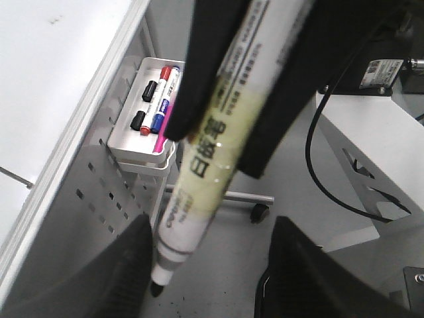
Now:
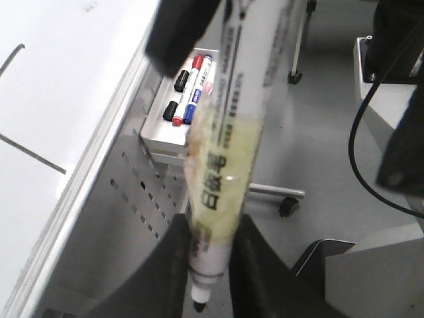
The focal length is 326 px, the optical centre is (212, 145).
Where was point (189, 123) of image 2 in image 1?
[157, 133]
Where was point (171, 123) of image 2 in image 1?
[138, 133]
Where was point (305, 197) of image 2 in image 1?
[274, 203]
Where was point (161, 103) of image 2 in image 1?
[129, 113]
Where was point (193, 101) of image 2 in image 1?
[161, 110]
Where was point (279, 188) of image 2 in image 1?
[250, 195]
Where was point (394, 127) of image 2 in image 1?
[348, 134]
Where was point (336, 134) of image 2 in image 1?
[303, 142]
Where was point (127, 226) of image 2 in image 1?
[94, 237]
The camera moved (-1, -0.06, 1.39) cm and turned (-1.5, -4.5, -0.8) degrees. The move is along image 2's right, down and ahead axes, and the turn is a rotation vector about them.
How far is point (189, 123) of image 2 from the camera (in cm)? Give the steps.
In image 1: (157, 133)
Lens distortion: small
Corrected for the turn = (157, 133) rotated by (1.5, 4.5, 0.8) degrees = (183, 124)
Parallax in x = 183 - 189 = -6 px, too small to triangulate
Estimated depth ≈ 51.4 cm
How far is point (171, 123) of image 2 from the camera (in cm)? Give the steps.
In image 1: (138, 133)
Lens distortion: small
Corrected for the turn = (138, 133) rotated by (1.5, 4.5, 0.8) degrees = (165, 124)
Parallax in x = 165 - 171 = -6 px, too small to triangulate
Estimated depth ≈ 51.4 cm
